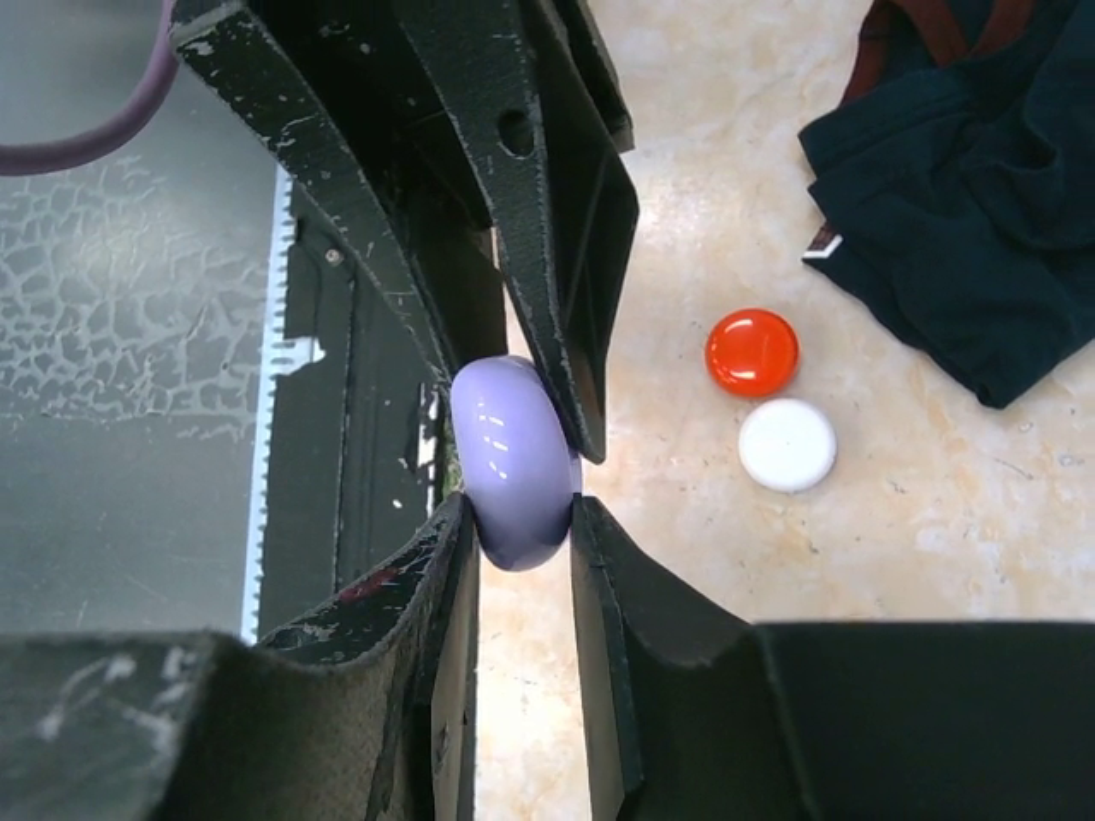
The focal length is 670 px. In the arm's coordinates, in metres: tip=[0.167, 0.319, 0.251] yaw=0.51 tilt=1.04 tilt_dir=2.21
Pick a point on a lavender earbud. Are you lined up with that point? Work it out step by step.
Lavender earbud: pixel (519, 462)
Where the gripper would land, going straight down: (530, 506)
Gap right in the picture ≈ 0.002 m
Gap up in the picture ≈ 0.008 m
Picture right, in the arm's axes = (cos(yaw), sin(yaw)) = (cos(0.51), sin(0.51)) = (0.873, 0.488)
Picture up, in the arm's axes = (-sin(yaw), cos(yaw)) = (-0.488, 0.873)
Move = gap right × picture right + gap up × picture up = 0.002 × (0.873, 0.488) + 0.008 × (-0.488, 0.873) = (-0.002, 0.008) m
New position = tip + move = (0.167, 0.319) + (-0.002, 0.008) = (0.165, 0.327) m
Distance to move = √((-0.002)² + 0.008²) = 0.008 m
Lined up (within 0.02 m)? 0.008 < 0.02, so yes
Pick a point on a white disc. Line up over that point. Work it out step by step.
White disc: pixel (789, 440)
Where the gripper would land, going straight down: (530, 506)
Gap right in the picture ≈ 0.087 m
Gap up in the picture ≈ 0.039 m
Picture right, in the arm's axes = (cos(yaw), sin(yaw)) = (cos(0.51), sin(0.51)) = (0.873, 0.488)
Picture up, in the arm's axes = (-sin(yaw), cos(yaw)) = (-0.488, 0.873)
Move = gap right × picture right + gap up × picture up = 0.087 × (0.873, 0.488) + 0.039 × (-0.488, 0.873) = (0.057, 0.077) m
New position = tip + move = (0.167, 0.319) + (0.057, 0.077) = (0.224, 0.396) m
Distance to move = √(0.057² + 0.077²) = 0.096 m
Lined up already (within 0.02 m)? 0.096 ≥ 0.02, so no
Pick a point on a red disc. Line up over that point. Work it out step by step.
Red disc: pixel (750, 354)
Where the gripper would land, going straight down: (530, 506)
Gap right in the picture ≈ 0.069 m
Gap up in the picture ≈ 0.084 m
Picture right, in the arm's axes = (cos(yaw), sin(yaw)) = (cos(0.51), sin(0.51)) = (0.873, 0.488)
Picture up, in the arm's axes = (-sin(yaw), cos(yaw)) = (-0.488, 0.873)
Move = gap right × picture right + gap up × picture up = 0.069 × (0.873, 0.488) + 0.084 × (-0.488, 0.873) = (0.019, 0.107) m
New position = tip + move = (0.167, 0.319) + (0.019, 0.107) = (0.186, 0.426) m
Distance to move = √(0.019² + 0.107²) = 0.109 m
Lined up already (within 0.02 m)? 0.109 ≥ 0.02, so no
